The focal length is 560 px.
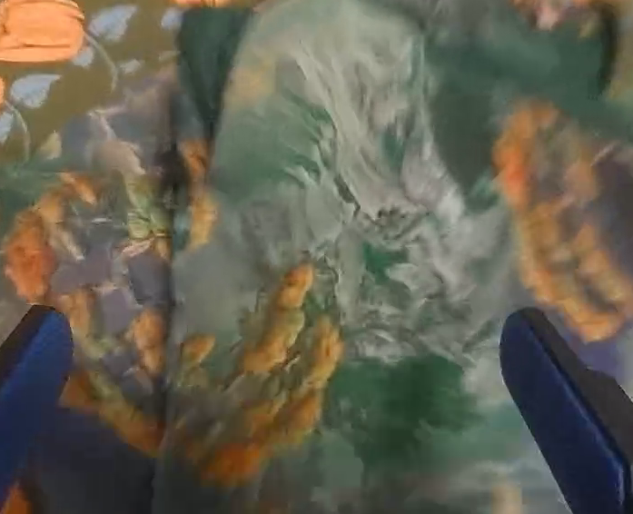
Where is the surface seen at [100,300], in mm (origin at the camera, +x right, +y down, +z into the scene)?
(-71, 16, 177)

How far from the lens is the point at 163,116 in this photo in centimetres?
20.0

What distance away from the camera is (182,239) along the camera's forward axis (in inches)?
7.27

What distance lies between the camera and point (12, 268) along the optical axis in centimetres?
17.0

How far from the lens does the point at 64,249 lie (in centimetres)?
17.6

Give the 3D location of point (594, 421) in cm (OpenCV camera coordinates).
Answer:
(4.7, 2.9, 8.4)

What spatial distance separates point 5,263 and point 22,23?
13.0cm

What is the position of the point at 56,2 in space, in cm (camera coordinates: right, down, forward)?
(-12.7, -12.1, 23.2)

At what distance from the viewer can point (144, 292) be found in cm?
18.2

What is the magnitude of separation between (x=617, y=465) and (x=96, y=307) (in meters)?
0.157

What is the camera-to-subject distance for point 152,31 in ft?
0.807

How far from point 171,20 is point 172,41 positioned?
0.014m

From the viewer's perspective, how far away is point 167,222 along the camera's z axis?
0.189 meters

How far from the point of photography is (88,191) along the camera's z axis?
18.3cm

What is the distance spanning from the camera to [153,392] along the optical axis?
0.177 metres
